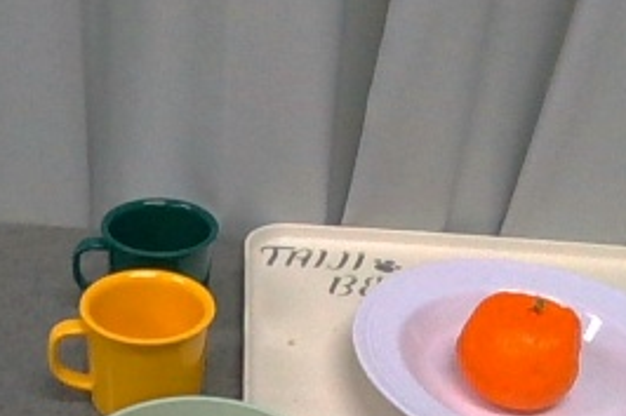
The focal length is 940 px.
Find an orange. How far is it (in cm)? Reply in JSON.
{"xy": [523, 339], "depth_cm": 54.5}
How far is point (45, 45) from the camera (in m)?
0.672
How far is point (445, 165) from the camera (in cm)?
70.5
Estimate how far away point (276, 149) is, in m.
0.707
